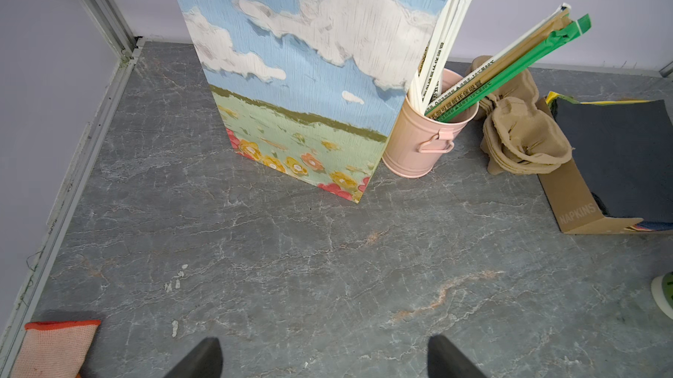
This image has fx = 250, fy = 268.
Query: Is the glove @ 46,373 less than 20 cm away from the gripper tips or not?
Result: no
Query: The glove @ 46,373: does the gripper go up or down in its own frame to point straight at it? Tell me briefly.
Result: Shift down.
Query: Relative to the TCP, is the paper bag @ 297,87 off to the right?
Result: no
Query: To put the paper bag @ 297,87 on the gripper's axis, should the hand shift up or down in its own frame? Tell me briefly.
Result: It's up.
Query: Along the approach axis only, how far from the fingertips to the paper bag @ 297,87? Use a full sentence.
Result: The along-axis distance from the fingertips to the paper bag @ 297,87 works out to 198 mm.
